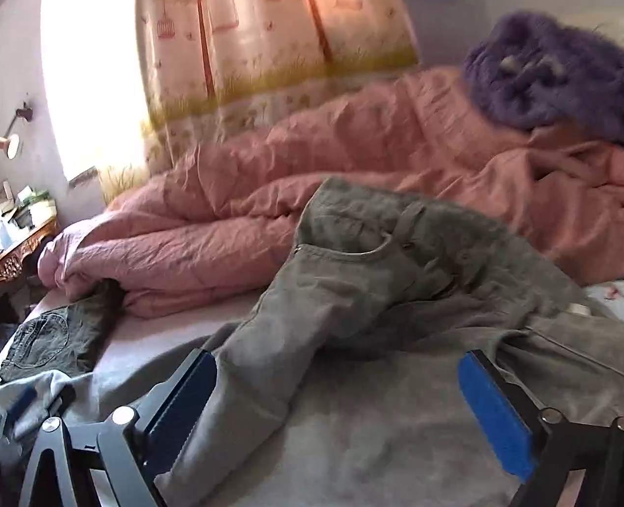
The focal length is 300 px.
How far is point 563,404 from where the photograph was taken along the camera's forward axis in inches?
5.26

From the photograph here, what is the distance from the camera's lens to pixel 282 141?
60.2 cm

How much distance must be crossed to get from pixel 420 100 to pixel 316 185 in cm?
34.7

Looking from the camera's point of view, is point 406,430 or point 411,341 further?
point 411,341

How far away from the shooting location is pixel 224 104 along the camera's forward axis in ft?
3.568

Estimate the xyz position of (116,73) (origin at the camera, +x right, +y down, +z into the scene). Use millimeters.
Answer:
(-881, -798, 939)

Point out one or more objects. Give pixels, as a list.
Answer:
- purple fleece (582,81)

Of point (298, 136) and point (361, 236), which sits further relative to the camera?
point (298, 136)

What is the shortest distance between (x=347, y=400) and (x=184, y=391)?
0.576ft

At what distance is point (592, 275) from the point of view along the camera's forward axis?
225 millimetres

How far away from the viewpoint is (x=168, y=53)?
96.2cm

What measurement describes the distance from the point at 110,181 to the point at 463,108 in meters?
1.406

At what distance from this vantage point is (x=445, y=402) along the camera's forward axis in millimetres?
192

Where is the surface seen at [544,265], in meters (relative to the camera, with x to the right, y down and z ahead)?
(0.230, 0.010, 0.233)

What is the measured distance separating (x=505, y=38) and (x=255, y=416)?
67.9 centimetres

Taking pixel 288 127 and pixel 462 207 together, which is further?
pixel 288 127

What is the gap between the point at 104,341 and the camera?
0.406 meters

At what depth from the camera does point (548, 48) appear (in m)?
0.287
